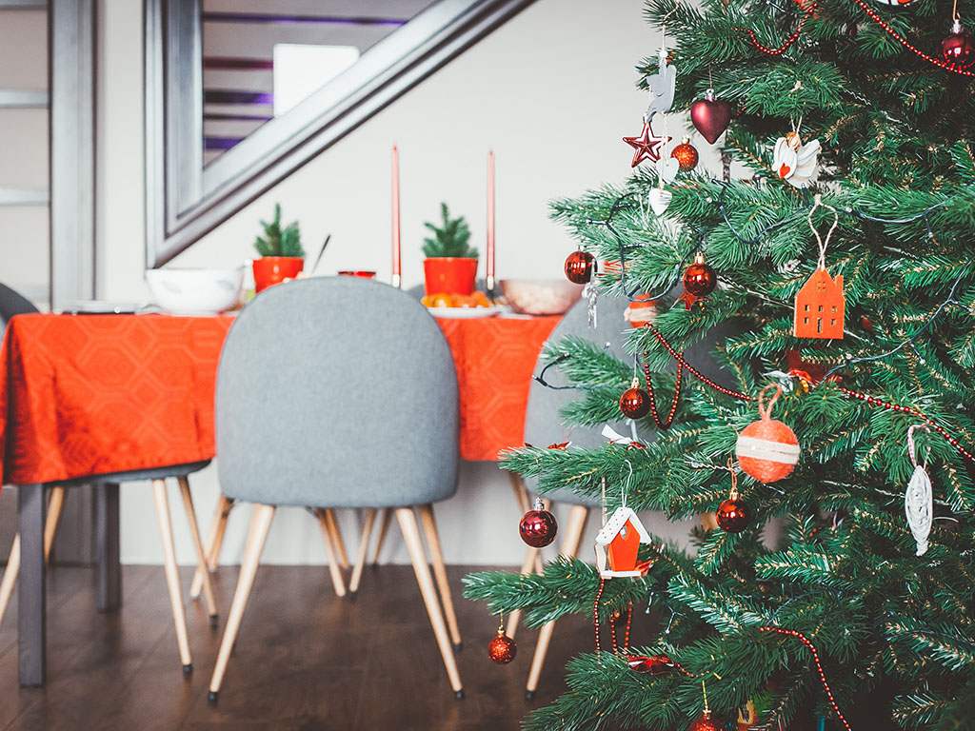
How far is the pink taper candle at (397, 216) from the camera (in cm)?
203.7
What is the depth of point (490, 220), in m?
2.10
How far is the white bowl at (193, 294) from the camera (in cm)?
179.3
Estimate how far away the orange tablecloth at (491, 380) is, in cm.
171.0
